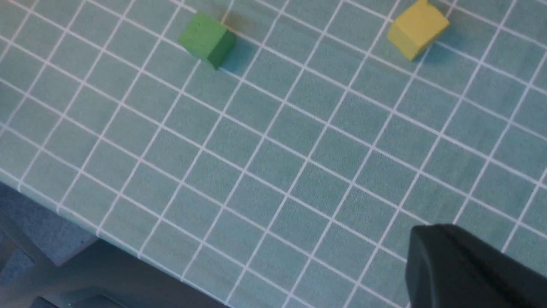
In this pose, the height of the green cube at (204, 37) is 3.4 cm.
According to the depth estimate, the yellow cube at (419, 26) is 34.0 cm from the camera.
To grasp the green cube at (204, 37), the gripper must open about 4.5 cm.
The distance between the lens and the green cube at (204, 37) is 36.2 cm.
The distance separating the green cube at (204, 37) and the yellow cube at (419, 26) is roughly 19.3 cm.
